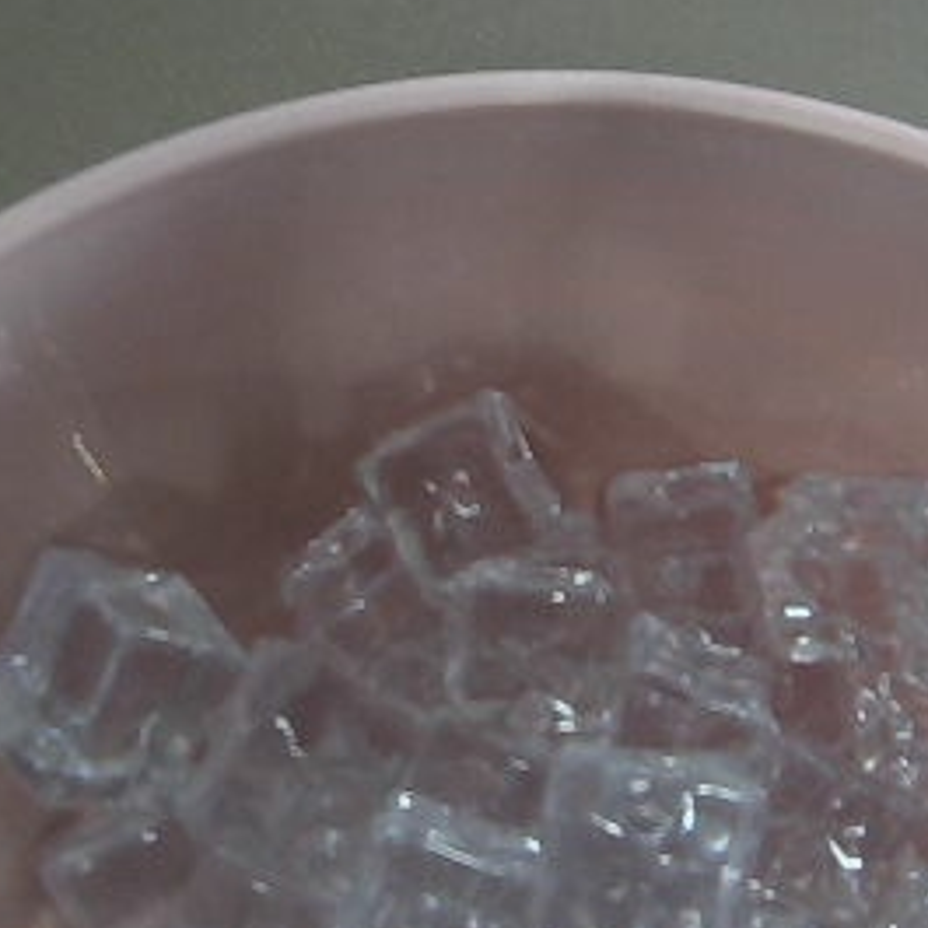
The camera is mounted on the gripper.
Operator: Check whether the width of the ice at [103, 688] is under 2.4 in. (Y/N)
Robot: Y
